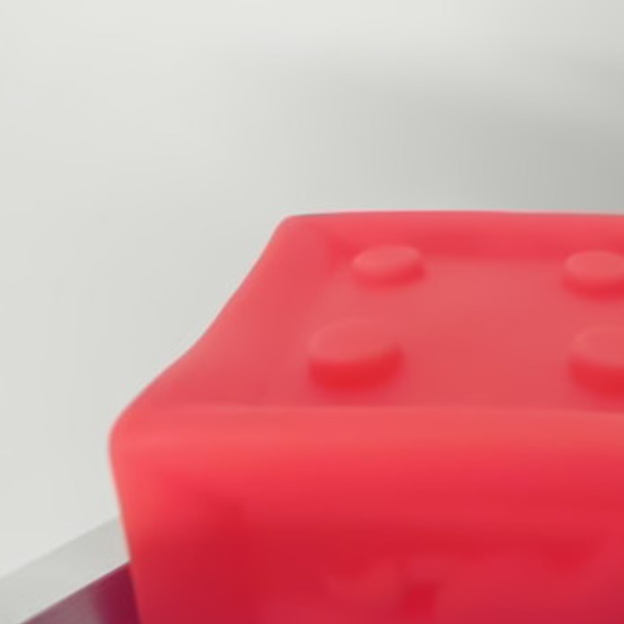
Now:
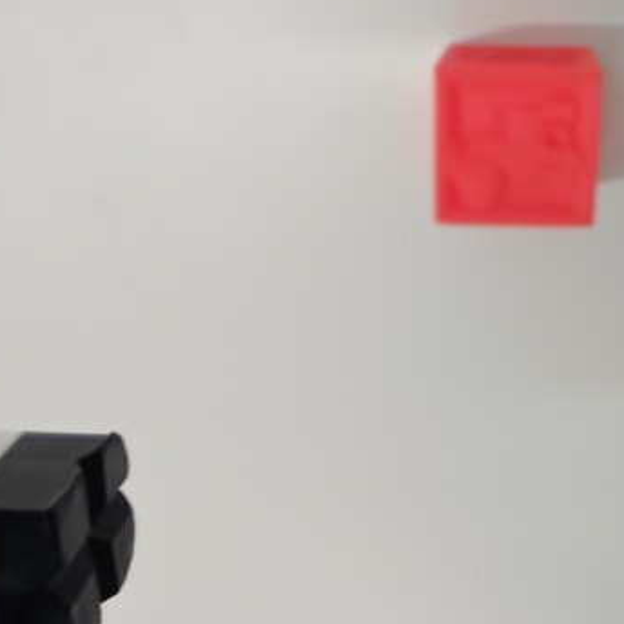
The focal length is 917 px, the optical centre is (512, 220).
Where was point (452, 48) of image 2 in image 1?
out of view
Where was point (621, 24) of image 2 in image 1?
out of view
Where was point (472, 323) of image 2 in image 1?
[312, 99]
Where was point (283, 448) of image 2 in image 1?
out of view
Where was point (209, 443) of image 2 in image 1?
out of view
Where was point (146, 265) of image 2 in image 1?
out of view
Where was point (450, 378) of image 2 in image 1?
[260, 168]
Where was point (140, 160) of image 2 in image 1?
out of view
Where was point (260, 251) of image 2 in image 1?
out of view
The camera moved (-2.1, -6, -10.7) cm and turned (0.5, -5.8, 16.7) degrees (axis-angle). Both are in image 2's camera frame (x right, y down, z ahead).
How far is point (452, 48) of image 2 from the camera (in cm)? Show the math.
In image 1: out of view, so can't triangulate
Estimated depth ~ 34.0 cm
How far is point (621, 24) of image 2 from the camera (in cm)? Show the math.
In image 1: out of view, so can't triangulate
Estimated depth ~ 33.8 cm
